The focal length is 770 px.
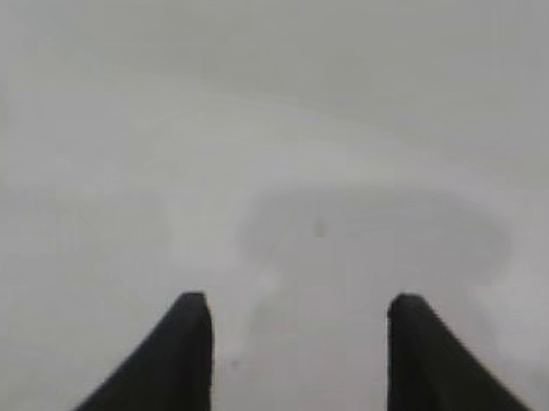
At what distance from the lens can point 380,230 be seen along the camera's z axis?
0.29 metres

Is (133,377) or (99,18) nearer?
(133,377)

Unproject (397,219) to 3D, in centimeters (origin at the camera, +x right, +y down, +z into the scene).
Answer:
(4.5, 0.5, 28.5)

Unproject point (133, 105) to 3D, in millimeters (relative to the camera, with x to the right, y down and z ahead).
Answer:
(-56, -40, 307)

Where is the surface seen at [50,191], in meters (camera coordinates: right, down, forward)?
(-0.087, -0.006, 0.306)

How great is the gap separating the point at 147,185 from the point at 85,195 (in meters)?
0.02

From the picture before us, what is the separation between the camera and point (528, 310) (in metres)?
0.27

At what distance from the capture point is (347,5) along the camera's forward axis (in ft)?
0.99

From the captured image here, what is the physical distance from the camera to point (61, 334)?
29.6 cm

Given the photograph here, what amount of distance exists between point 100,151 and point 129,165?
0.01 m

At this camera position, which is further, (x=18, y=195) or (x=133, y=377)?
(x=18, y=195)

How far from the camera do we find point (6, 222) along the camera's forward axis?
12.04 inches

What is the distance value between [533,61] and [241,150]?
0.12 metres

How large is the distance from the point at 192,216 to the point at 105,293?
0.04m

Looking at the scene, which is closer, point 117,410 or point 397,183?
point 117,410

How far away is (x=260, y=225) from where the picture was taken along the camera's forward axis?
292mm

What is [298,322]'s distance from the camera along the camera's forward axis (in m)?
0.28

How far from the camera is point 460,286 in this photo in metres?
0.28

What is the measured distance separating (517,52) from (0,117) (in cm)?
20.4

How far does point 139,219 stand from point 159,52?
6.8 cm

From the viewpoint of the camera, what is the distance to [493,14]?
11.56 inches
